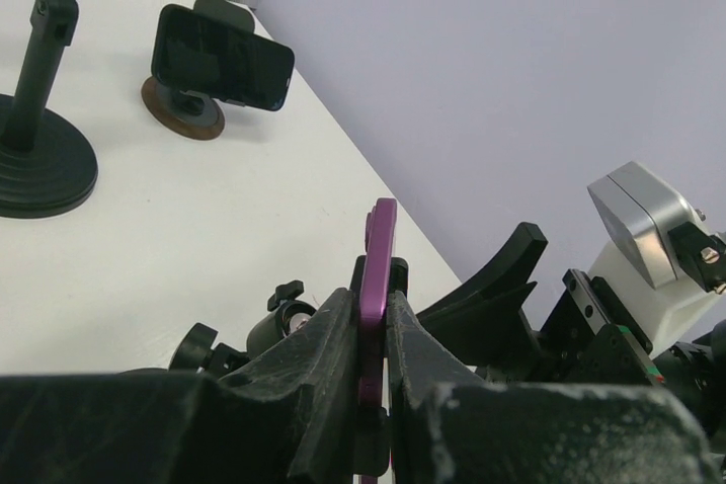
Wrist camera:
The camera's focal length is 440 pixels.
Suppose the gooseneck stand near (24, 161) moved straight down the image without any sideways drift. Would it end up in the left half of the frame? yes
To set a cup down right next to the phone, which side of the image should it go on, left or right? left
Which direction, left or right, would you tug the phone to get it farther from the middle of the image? left
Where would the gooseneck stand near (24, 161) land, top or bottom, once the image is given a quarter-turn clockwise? top
